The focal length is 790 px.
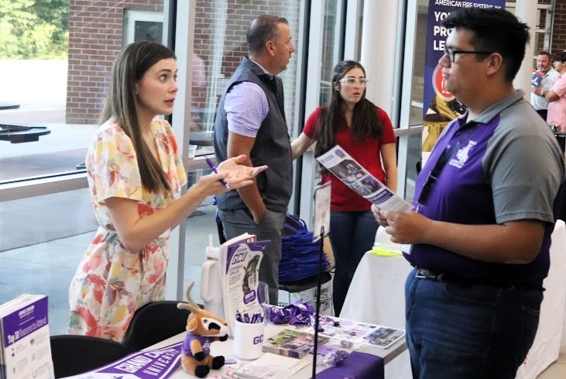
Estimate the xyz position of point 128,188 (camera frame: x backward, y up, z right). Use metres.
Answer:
(-2.27, 0.00, -0.44)

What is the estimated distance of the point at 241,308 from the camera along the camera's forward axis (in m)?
2.19

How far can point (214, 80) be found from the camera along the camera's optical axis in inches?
181

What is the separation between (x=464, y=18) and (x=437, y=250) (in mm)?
638

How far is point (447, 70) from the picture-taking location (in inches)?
87.2

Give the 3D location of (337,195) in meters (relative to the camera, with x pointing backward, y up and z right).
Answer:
(-4.18, -0.03, 0.29)

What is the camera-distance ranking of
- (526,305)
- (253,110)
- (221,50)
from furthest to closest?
1. (221,50)
2. (253,110)
3. (526,305)

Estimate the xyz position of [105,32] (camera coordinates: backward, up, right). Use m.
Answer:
(-3.70, 0.73, -0.83)

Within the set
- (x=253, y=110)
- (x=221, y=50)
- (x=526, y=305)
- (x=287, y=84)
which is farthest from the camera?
(x=287, y=84)

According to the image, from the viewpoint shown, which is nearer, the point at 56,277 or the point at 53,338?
the point at 53,338

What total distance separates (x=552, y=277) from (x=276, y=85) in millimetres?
1856

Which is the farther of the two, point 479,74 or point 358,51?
point 358,51

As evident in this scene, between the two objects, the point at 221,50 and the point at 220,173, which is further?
the point at 221,50

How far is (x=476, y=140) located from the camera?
210cm

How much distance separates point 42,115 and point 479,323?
2.14m

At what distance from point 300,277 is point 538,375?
1.47 metres

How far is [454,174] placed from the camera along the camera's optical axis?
2.10 m

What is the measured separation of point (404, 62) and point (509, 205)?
593cm

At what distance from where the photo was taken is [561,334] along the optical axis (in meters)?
4.62

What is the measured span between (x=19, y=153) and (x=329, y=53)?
315 cm

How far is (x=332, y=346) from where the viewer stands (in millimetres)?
2247

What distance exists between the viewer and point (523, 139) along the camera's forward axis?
1.99 metres

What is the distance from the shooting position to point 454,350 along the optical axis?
6.96 ft
